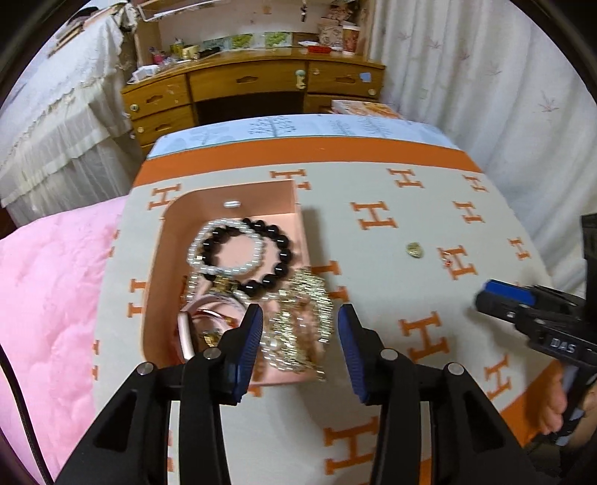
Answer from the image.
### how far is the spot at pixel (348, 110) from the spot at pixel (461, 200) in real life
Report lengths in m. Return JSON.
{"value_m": 0.568}

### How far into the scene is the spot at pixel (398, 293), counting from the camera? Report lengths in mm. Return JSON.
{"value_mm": 204}

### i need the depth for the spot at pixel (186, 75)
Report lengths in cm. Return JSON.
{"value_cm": 64.9}

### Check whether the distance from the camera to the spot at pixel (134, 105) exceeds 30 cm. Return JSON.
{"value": true}

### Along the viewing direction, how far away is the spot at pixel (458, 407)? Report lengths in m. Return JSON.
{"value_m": 0.044}

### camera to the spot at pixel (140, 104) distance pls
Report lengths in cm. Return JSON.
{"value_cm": 67.9}

